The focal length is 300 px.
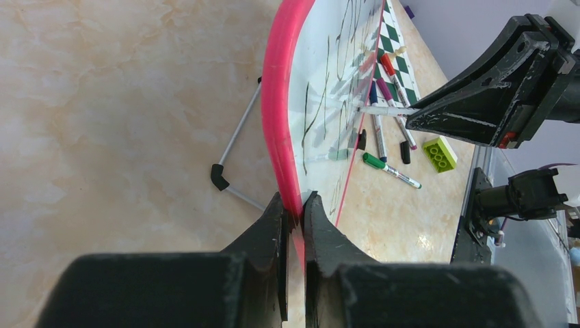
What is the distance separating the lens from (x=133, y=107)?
0.835 ft

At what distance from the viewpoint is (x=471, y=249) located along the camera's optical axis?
55.8 cm

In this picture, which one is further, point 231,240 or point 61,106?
point 231,240

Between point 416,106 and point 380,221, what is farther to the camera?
point 380,221

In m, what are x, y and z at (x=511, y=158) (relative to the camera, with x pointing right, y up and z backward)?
(0.634, 0.017, -0.854)

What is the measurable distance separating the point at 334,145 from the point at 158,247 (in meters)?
0.164

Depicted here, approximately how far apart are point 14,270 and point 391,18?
28.17 inches

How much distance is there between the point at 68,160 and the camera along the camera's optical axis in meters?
0.215

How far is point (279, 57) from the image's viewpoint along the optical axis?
0.263 ft

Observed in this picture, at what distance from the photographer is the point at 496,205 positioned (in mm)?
584

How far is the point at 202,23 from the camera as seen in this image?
1.070 feet

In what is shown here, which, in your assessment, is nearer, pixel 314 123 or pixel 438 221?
pixel 314 123

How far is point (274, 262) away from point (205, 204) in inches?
8.13

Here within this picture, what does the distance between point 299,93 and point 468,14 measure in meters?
0.813

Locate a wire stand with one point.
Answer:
(219,178)

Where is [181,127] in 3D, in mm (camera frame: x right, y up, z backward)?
(-106, 34, -276)

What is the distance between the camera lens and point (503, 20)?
2.224ft

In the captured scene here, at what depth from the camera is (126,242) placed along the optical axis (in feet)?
0.729
